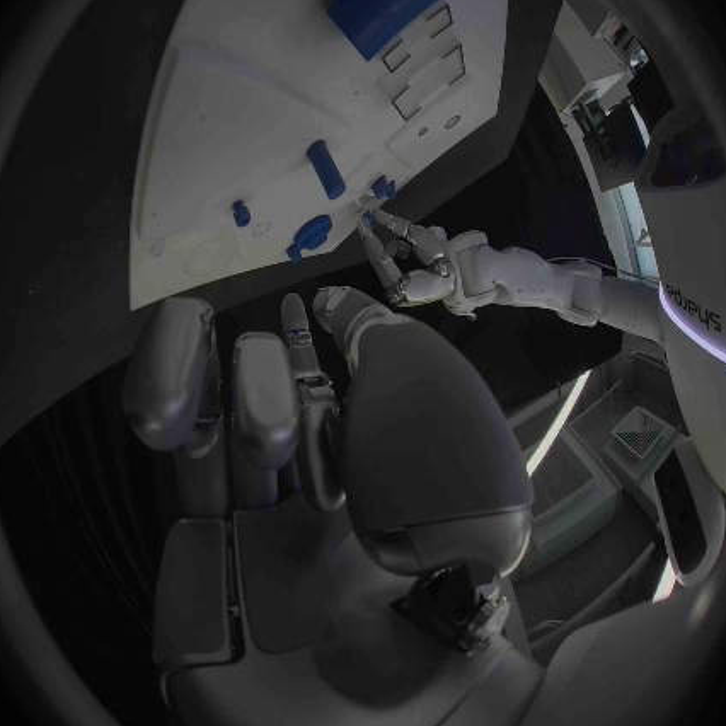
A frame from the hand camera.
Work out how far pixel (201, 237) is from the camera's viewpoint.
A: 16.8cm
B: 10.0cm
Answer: A
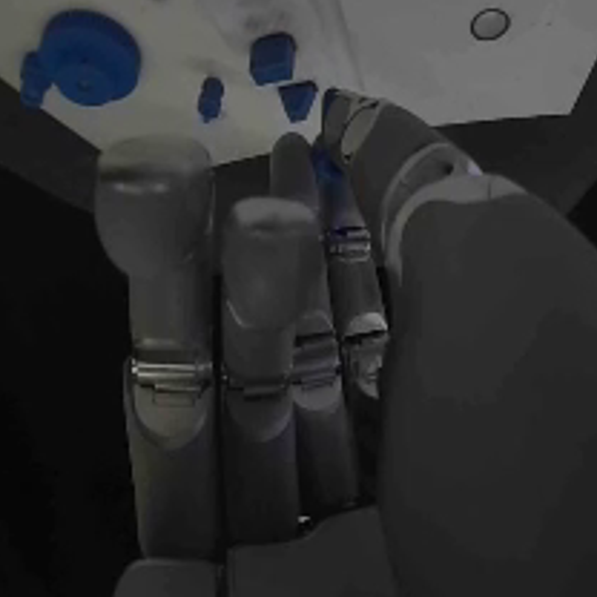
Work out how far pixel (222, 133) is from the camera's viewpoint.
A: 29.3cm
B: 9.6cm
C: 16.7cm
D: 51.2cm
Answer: A
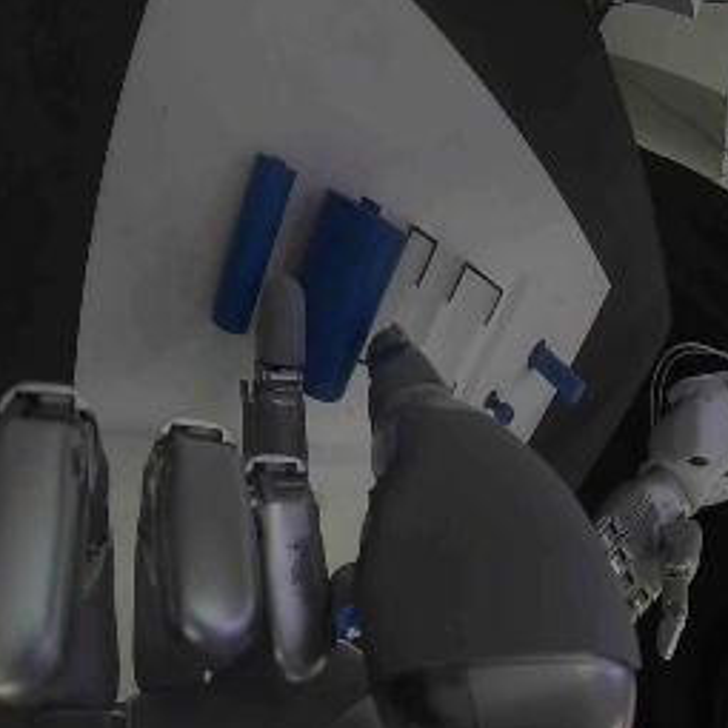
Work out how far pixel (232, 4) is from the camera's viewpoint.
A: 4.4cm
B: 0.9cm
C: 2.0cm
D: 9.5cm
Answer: D
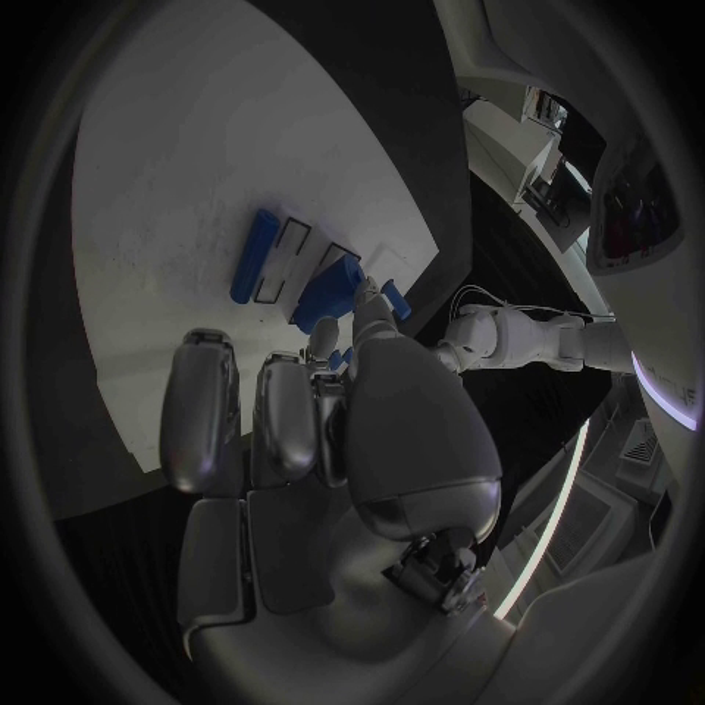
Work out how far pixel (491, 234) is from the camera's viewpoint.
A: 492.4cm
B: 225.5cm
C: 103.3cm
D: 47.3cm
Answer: C
